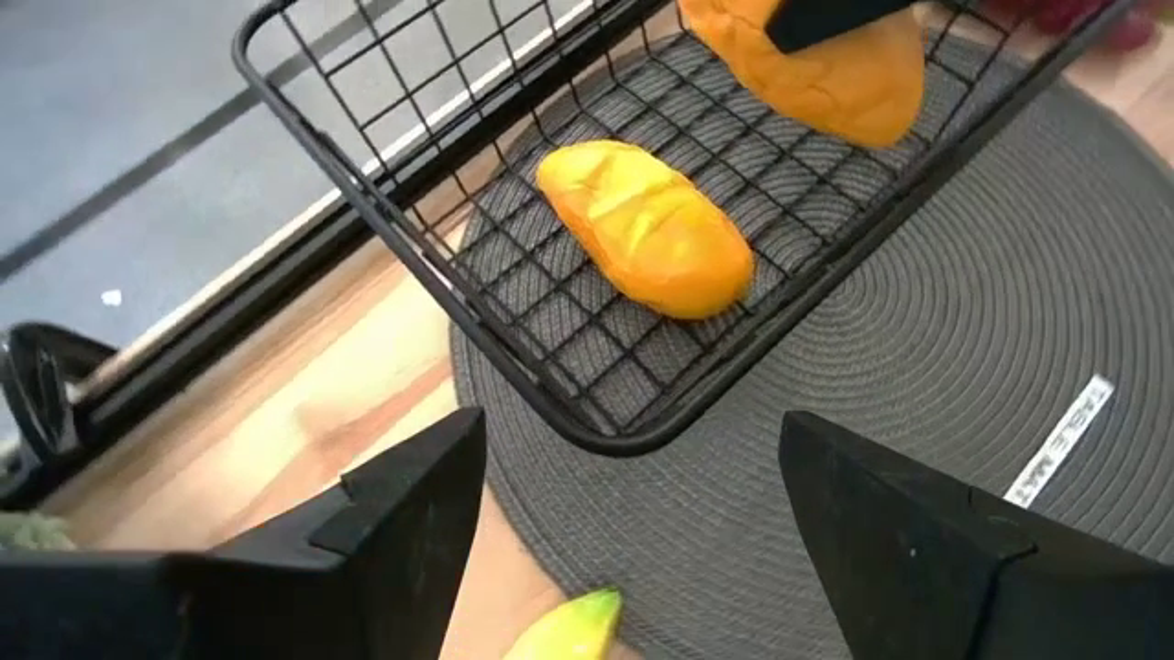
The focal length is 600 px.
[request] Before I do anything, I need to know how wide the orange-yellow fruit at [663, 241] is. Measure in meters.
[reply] 0.055m.
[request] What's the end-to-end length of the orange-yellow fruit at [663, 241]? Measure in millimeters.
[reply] 105mm.
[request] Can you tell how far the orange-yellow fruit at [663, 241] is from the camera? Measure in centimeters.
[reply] 25.2cm.
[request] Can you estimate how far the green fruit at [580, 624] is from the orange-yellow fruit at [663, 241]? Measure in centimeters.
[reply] 15.6cm.
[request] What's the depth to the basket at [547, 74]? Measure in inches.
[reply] 13.6in.
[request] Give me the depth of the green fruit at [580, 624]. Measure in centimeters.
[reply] 22.5cm.
